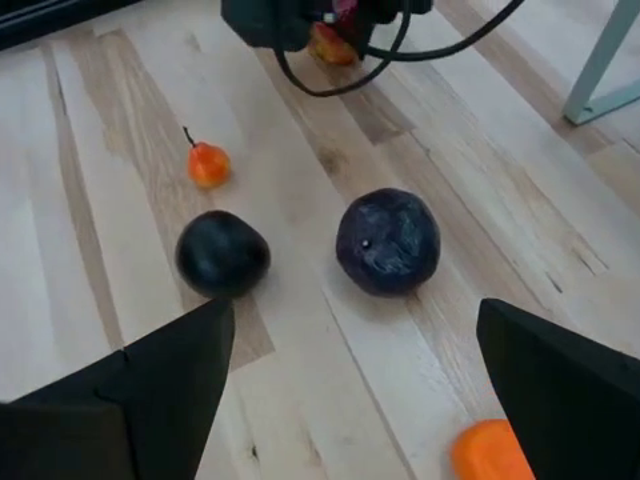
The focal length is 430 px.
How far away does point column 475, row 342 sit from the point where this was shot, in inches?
10.5
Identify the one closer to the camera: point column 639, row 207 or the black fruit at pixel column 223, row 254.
black fruit at pixel column 223, row 254
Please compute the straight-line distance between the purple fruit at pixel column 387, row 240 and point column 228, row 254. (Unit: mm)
92
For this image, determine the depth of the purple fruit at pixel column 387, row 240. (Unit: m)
0.244
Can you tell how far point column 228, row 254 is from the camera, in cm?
25.5
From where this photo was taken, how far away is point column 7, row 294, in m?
0.308
